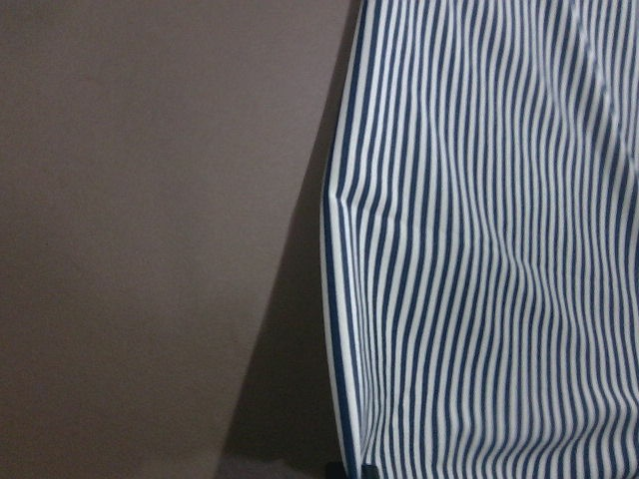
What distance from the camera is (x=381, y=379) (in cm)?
18.9

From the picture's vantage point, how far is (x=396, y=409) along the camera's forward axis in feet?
0.62

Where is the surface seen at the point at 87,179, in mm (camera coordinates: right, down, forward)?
(-77, -21, 154)

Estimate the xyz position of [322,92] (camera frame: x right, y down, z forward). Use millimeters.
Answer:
(1, -63, 194)

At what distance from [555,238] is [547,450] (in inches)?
3.98

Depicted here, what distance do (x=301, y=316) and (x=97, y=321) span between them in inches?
2.77

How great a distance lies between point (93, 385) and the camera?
0.483 ft

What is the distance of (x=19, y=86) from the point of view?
0.488 feet

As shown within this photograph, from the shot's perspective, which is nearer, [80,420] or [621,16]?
[80,420]

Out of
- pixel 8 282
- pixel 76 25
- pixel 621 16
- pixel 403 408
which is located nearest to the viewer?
pixel 8 282

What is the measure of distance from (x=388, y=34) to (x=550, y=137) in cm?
10.1

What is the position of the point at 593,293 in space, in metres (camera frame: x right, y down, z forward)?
(0.140, 0.026, 0.236)

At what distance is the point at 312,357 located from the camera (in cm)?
17.8

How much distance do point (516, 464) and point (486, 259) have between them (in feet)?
0.30

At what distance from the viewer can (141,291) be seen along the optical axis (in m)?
0.16

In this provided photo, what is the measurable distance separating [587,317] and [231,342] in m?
0.18

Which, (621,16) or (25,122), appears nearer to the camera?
(25,122)

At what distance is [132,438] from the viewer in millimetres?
150

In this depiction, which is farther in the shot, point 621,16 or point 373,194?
point 621,16

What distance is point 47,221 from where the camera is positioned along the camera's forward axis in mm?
146

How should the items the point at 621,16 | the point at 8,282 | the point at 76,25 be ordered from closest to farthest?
the point at 8,282
the point at 76,25
the point at 621,16

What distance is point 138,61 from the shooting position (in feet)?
0.55

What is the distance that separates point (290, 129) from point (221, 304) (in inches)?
2.91
